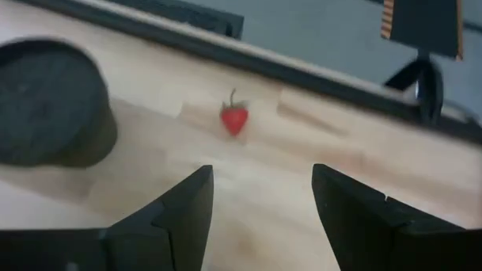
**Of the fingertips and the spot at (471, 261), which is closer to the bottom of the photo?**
the spot at (471, 261)

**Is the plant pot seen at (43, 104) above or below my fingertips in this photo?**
above

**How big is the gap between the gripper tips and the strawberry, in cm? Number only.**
20.0

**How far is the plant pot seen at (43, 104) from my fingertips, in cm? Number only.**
21.7

